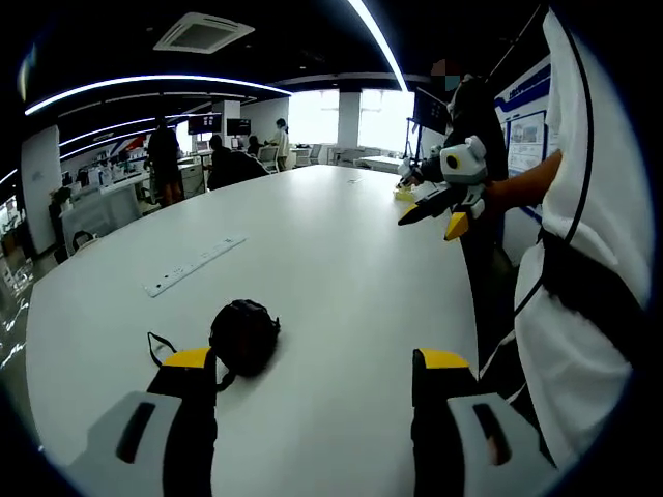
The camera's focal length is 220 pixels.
[request] Find how much deeper the spot at (307, 121) is than the spot at (394, 90) in this image. Use cm.
[reply] 135.3 centimeters
[request] Let me check the distance from the spot at (316, 82) to the spot at (319, 381). Use cm.
[reply] 690.0 centimeters
[request] How much is the distance from the spot at (225, 209) to the spot at (397, 247) in cm?
[reply] 63.5 centimeters
[request] Measured from the camera, is the spot at (225, 278) farther than the spot at (225, 209)? Write 1 for yes and 0 for no.
[reply] 0
